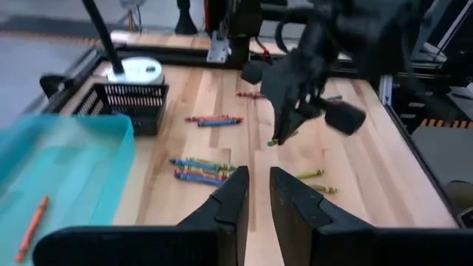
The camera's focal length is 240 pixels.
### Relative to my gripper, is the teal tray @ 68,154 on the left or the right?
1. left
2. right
1

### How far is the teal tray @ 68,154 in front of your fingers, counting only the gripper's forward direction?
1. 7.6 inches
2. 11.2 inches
2

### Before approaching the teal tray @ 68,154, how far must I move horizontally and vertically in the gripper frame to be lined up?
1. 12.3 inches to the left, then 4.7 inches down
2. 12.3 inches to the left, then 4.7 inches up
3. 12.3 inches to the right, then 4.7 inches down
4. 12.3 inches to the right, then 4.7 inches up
1

